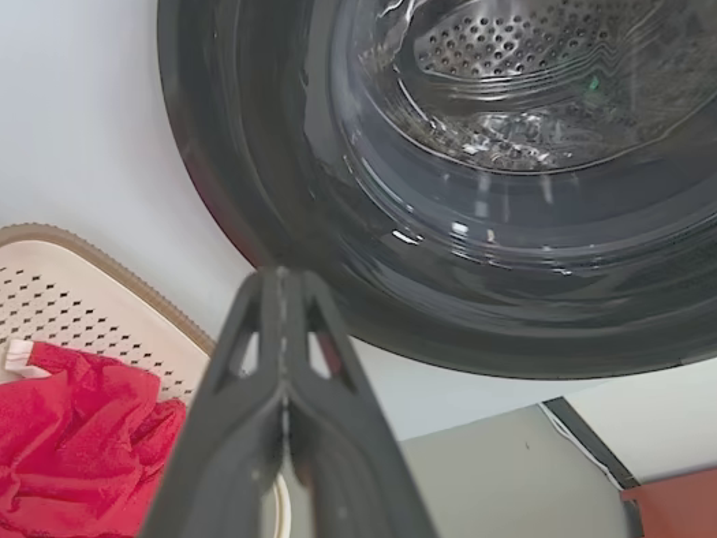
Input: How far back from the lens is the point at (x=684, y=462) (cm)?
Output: Somewhere near 151.4 centimeters.
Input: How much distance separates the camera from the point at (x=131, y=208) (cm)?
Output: Depth: 54.1 centimeters.
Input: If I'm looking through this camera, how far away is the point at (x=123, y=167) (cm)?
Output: Its depth is about 50.8 centimeters.
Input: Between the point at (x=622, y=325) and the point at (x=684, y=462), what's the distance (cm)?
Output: Close to 115.4 centimeters.
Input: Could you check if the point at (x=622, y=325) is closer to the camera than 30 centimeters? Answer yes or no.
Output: No
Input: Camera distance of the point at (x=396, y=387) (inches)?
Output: The depth is 26.1 inches.
